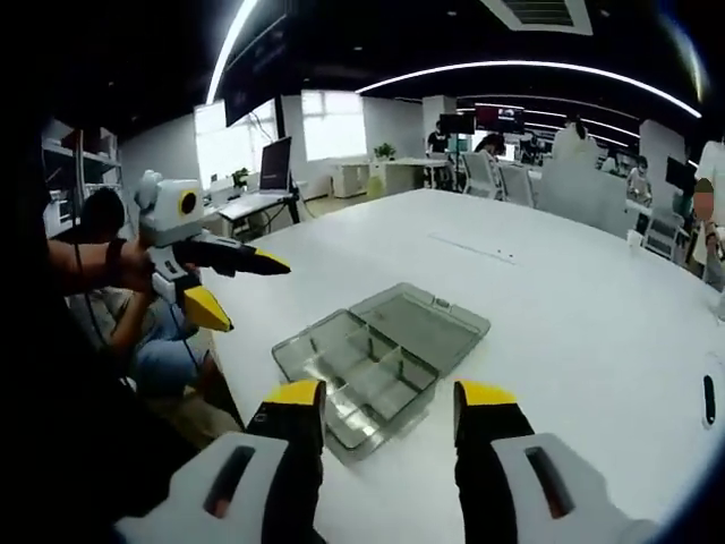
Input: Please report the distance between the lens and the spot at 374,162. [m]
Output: 4.168
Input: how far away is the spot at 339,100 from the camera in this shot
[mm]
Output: 4361
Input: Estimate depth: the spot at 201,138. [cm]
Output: 290.8
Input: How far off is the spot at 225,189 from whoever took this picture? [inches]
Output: 89.4
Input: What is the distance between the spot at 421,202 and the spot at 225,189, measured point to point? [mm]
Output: 2468
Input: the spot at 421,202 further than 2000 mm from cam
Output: no
